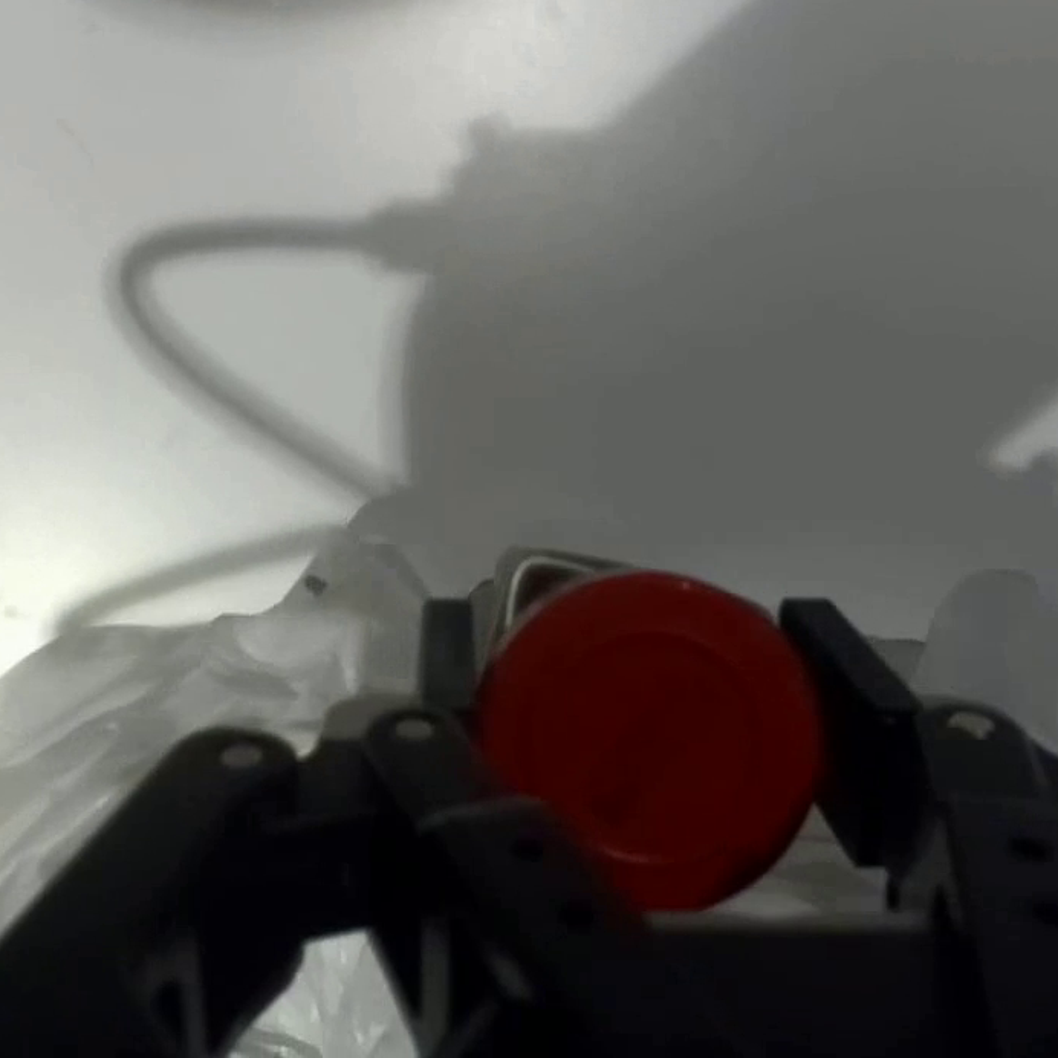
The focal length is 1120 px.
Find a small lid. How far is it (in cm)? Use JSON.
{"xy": [647, 716], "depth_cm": 14.0}
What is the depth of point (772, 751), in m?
0.14
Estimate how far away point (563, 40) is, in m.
0.26
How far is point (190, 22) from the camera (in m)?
0.25
